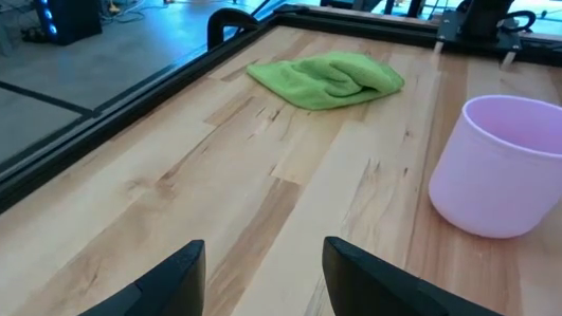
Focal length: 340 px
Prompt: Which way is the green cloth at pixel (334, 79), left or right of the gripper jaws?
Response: right

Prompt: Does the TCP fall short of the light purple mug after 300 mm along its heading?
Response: No.

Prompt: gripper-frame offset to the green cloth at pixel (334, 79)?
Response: 120 mm to the right, 43 mm up, 360 mm forward.

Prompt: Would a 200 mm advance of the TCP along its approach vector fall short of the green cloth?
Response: Yes.

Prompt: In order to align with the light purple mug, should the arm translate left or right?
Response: right

